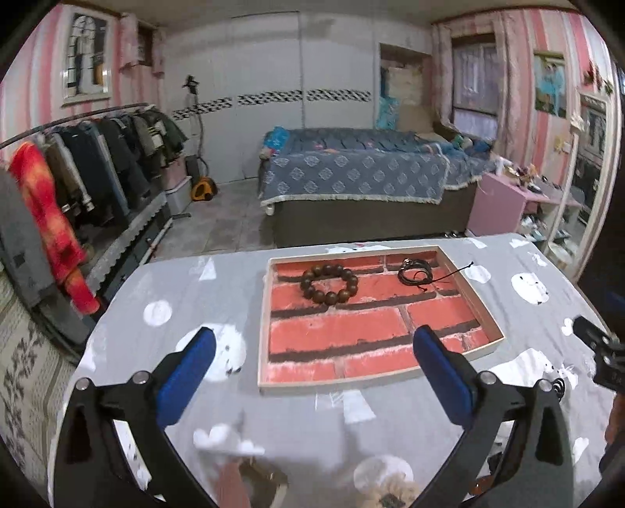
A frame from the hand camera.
> Which is further into the scene, pixel (x=213, y=391) or pixel (x=149, y=94)?
pixel (x=149, y=94)
> Checking: how far is pixel (x=327, y=52) from my camera right now? A rough figure will do.
2.4 m
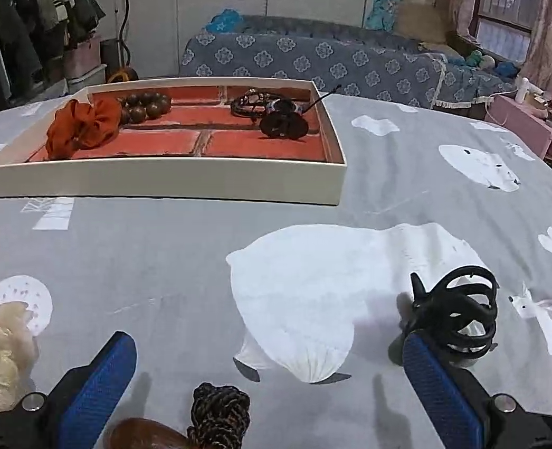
> Which is further into the scene, pixel (x=183, y=184) or pixel (x=285, y=43)?
pixel (x=285, y=43)
> Checking: how far is pixel (x=354, y=15) from my camera right now? A rough figure will do.
2.9 m
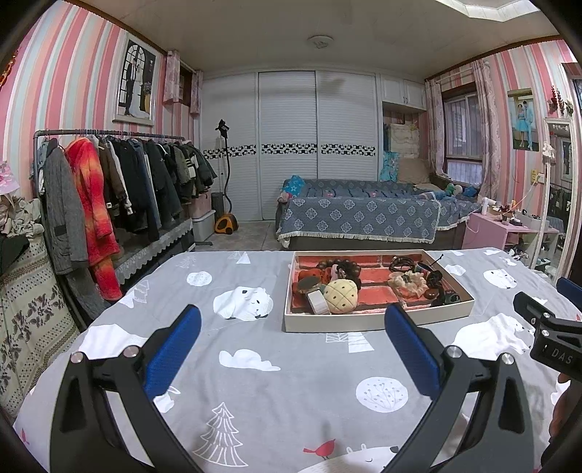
> Which is further into the scene, pixel (x=137, y=198) or pixel (x=344, y=130)?
pixel (x=344, y=130)
> Checking: how far is pixel (x=378, y=145) from my camera right now? A rough figure will do.
3.3 m
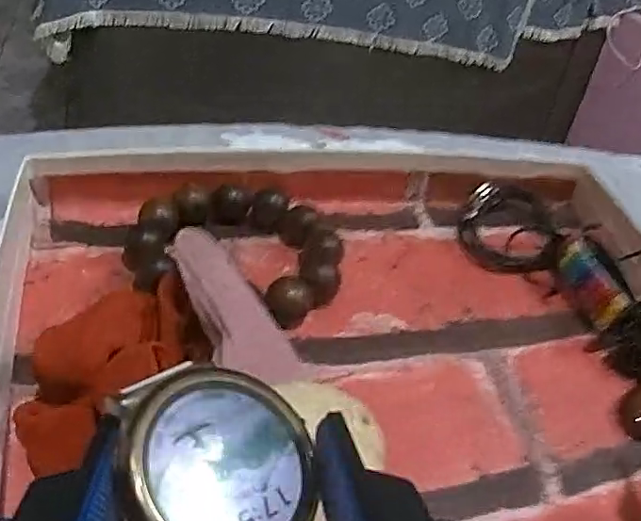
> Which is further into the scene, pixel (x=220, y=512) or pixel (x=449, y=366)?
pixel (x=449, y=366)
> Checking: how far is pixel (x=577, y=83) from my camera right now? A rough figure will do.
1.8 m
